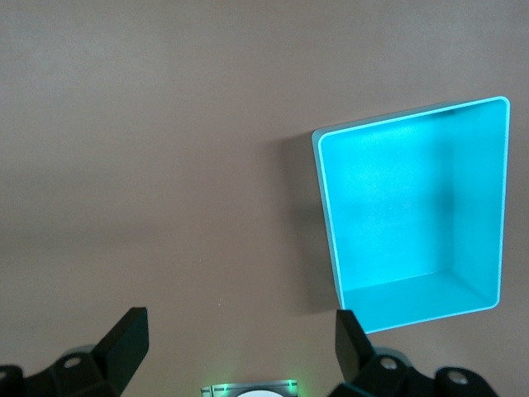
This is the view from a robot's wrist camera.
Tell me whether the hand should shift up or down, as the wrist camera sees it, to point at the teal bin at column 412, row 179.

up

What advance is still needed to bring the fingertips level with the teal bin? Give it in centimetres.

36.7 centimeters

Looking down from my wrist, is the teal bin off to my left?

no

